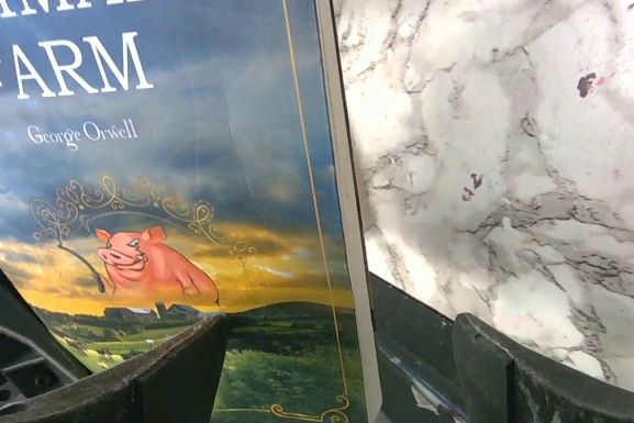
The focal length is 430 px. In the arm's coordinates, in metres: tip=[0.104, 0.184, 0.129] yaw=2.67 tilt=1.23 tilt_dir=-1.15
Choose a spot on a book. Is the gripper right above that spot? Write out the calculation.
Book: at (177, 175)
Spot straight below the gripper: (338, 323)
Gap right in the image ~ -0.004 m
Gap up in the image ~ 0.052 m
Image right, in the arm's axes = (cos(yaw), sin(yaw)) = (cos(2.67), sin(2.67)) = (-0.891, 0.454)
Image up, in the arm's axes = (-sin(yaw), cos(yaw)) = (-0.454, -0.891)
Move = gap right * image right + gap up * image up = -0.004 * (-0.891, 0.454) + 0.052 * (-0.454, -0.891) = (-0.020, -0.048) m
Goal = tip + move = (0.104, 0.184) + (-0.020, -0.048) = (0.084, 0.136) m
Length of the move = sqrt((-0.020)**2 + (-0.048)**2) = 0.052 m
Lined up (within 0.02 m)? 0.052 >= 0.02, so no
